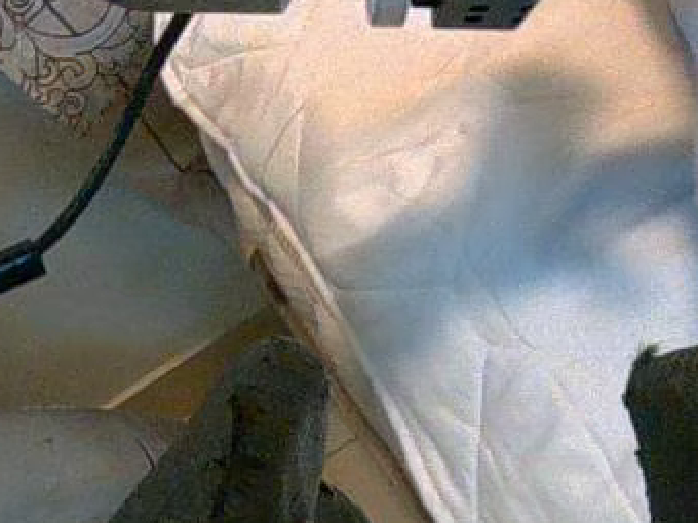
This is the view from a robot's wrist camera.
Depth-wise, the surface at x=436, y=417 or the surface at x=391, y=95: which comes first?
the surface at x=436, y=417
How far do you reckon the surface at x=436, y=417 is from the surface at x=391, y=95?
16 centimeters
Estimate, in the real 3D scene, the distance from the surface at x=618, y=220 to the surface at x=124, y=454.
24 centimeters
Going by depth from the camera, is the surface at x=243, y=394 the nearer one relative to the surface at x=618, y=220? Yes or no?
yes
Along the viewing direction, how far away is the surface at x=440, y=415?
34 centimeters
